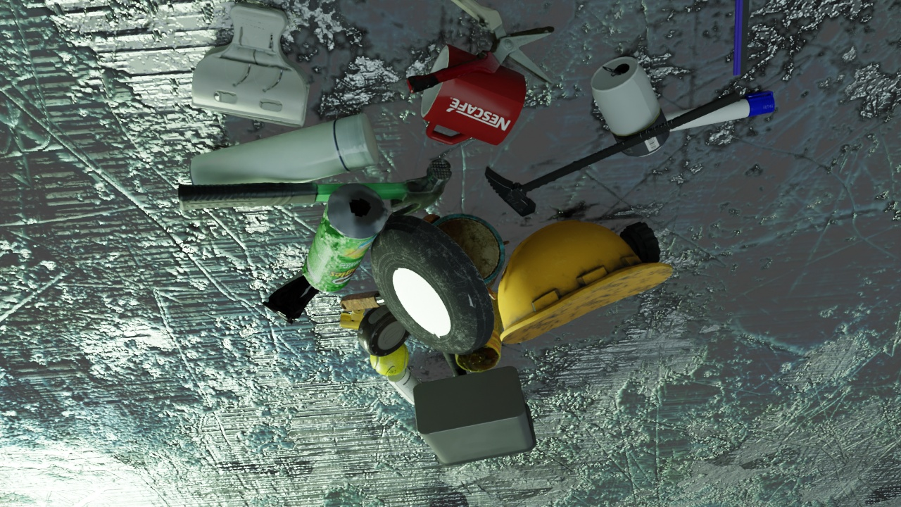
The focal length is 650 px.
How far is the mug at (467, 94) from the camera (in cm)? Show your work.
Edge pixels: (423, 91), (513, 127)
Real size parallel to the image plane ≈ 11.5 cm
Size in the image = sqrt((513 - 423)^2 + (127 - 91)^2) = 97 px
Distance from the camera = focal length * real size / size in the image = 650 * 11.5 / 97 = 77.1 cm
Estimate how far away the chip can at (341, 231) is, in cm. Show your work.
Edge pixels: (371, 188), (310, 285)
Real size parallel to the image plane ≈ 14.7 cm
Size in the image = sqrt((371 - 310)^2 + (285 - 188)^2) = 115 px
Distance from the camera = focal length * real size / size in the image = 650 * 14.7 / 115 = 83.1 cm
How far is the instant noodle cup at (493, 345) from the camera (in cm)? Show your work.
Edge pixels: (496, 293), (459, 367)
Real size parallel to the image plane ≈ 13.2 cm
Size in the image = sqrt((496 - 459)^2 + (367 - 293)^2) = 83 px
Distance from the camera = focal length * real size / size in the image = 650 * 13.2 / 83 = 103.4 cm
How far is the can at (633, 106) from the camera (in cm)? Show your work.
Edge pixels: (611, 59), (648, 154)
Real size parallel to the image plane ≈ 12.3 cm
Size in the image = sqrt((648 - 611)^2 + (154 - 59)^2) = 102 px
Distance from the camera = focal length * real size / size in the image = 650 * 12.3 / 102 = 78.4 cm
